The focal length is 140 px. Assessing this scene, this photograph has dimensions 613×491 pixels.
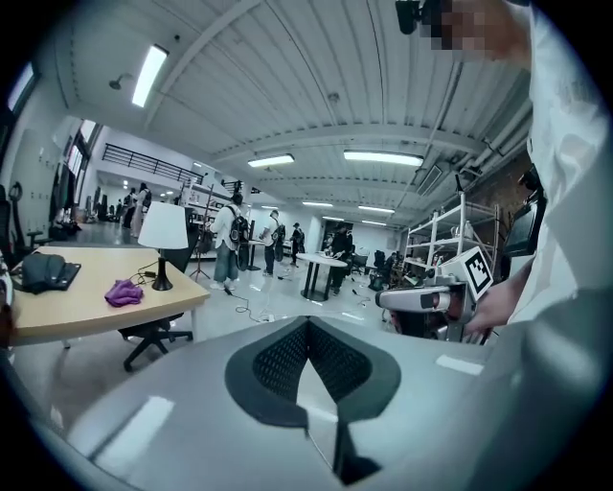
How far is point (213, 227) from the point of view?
6.333 ft

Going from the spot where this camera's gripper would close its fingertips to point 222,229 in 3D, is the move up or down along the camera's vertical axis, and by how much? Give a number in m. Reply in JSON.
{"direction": "up", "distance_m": 0.294}

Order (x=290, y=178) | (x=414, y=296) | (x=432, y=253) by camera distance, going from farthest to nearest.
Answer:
(x=290, y=178)
(x=432, y=253)
(x=414, y=296)

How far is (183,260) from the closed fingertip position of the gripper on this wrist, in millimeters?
1079

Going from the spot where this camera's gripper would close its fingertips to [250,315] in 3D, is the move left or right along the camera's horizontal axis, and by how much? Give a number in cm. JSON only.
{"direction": "left", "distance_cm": 70.7}

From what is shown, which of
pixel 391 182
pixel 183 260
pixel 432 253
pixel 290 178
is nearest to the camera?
pixel 183 260

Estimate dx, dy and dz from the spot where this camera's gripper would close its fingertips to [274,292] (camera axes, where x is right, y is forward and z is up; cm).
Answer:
(-58.2, 243.1, -79.4)

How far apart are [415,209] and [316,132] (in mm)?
4301

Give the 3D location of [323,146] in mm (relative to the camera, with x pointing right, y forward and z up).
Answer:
(332, 2430, 1900)

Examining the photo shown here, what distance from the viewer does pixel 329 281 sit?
2.65 meters

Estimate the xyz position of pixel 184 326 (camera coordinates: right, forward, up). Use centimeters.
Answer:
(-121.7, 108.1, -81.1)

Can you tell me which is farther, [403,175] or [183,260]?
[403,175]

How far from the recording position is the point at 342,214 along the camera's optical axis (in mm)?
5124

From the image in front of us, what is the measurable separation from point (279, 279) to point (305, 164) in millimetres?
2868

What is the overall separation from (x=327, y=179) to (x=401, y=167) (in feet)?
6.64

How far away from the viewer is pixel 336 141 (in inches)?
86.81

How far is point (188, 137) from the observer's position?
2292 mm

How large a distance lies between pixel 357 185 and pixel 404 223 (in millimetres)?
2420

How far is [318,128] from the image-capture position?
1942 mm

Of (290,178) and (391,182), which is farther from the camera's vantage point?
(290,178)

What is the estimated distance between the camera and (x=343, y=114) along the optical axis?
1566 millimetres

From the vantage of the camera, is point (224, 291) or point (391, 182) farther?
point (391, 182)

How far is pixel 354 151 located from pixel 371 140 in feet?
1.43

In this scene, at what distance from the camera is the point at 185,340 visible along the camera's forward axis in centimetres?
92.9

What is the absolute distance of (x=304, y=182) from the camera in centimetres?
419.5

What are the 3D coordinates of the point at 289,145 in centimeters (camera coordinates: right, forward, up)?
(-32.5, 256.6, 202.9)

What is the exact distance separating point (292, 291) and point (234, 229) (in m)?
1.59
